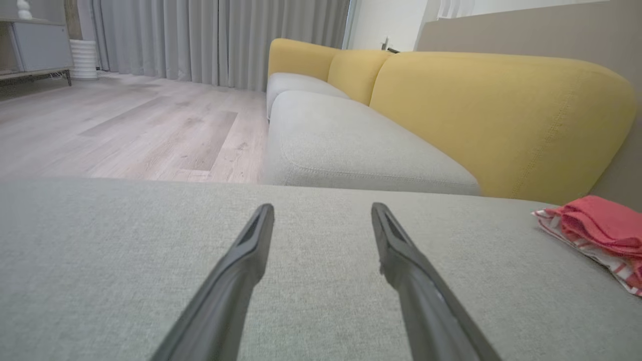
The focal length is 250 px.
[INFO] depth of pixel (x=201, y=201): 28.4cm
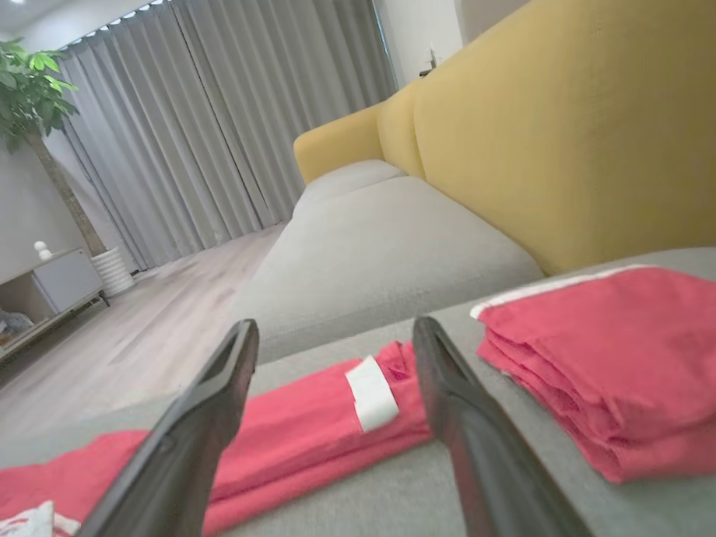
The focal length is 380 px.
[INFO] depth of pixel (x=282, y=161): 352.2cm
